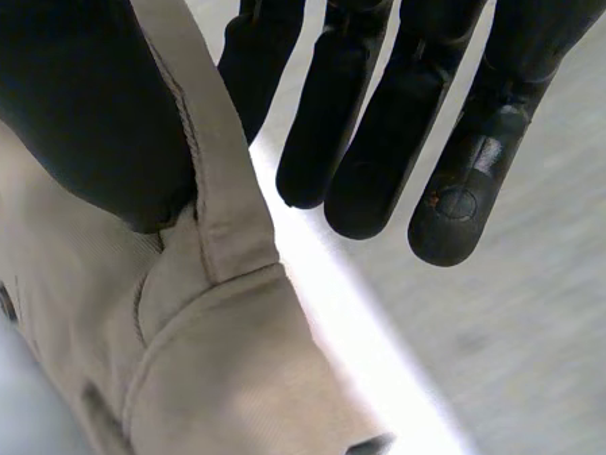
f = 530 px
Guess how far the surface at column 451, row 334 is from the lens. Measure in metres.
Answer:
0.612
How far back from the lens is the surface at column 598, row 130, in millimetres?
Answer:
551
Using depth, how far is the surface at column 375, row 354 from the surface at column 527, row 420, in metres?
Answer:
0.177
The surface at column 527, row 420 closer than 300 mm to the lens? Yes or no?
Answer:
no
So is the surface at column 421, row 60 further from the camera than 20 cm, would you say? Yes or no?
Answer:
no
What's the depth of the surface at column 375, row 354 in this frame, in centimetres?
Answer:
57.1
